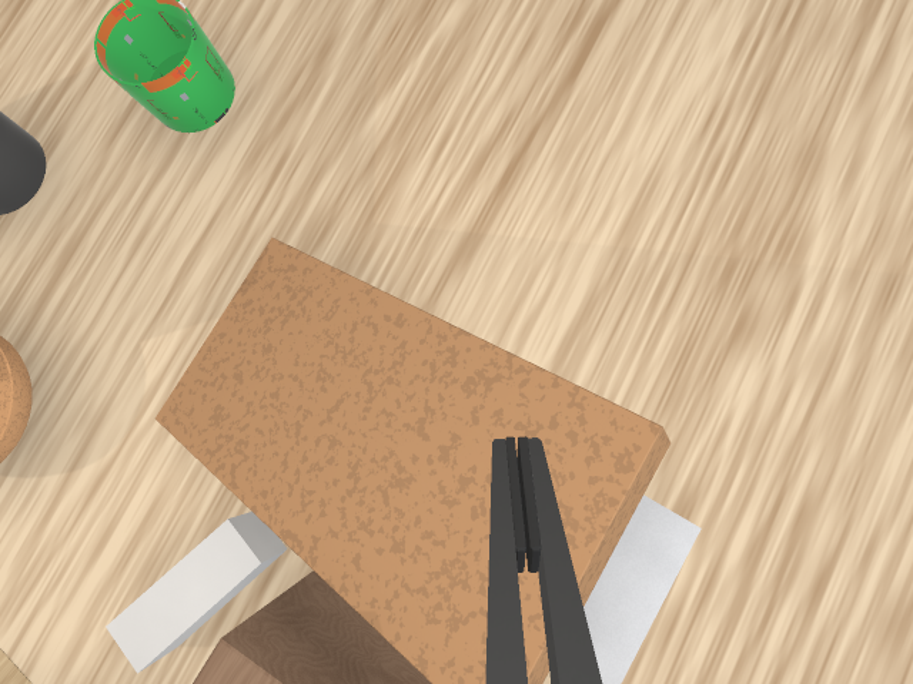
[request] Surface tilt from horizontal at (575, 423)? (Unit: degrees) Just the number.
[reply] 24
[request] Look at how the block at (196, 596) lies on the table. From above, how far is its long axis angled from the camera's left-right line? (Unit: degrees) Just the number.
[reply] 41
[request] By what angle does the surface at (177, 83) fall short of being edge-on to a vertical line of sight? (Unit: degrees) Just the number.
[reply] 1
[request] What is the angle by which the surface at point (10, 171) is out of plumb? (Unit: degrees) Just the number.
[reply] 5
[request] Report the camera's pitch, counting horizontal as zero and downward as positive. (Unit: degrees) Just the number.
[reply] 80
